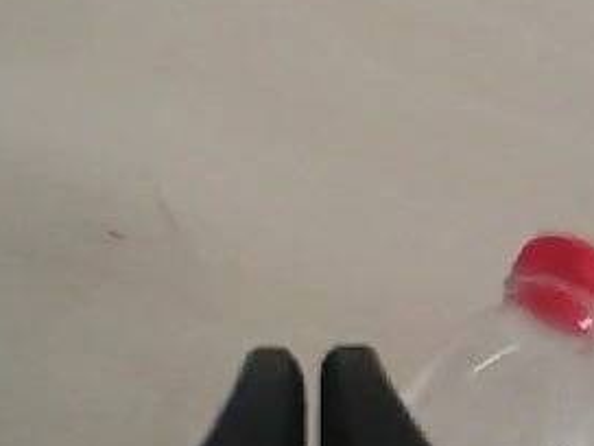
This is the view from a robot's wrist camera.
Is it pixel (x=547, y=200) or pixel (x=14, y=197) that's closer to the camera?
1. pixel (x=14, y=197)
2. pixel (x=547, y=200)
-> 1.
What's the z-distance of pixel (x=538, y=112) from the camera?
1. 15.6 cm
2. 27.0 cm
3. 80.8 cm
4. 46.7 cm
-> 4.
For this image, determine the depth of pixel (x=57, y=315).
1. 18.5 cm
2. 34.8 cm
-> 2.
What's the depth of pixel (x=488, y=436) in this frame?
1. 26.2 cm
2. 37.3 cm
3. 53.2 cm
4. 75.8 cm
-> 2.
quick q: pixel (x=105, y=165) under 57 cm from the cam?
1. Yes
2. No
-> 1.
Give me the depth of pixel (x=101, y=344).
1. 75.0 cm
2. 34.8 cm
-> 2.
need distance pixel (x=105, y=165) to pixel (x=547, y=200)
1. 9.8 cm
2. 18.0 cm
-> 2.
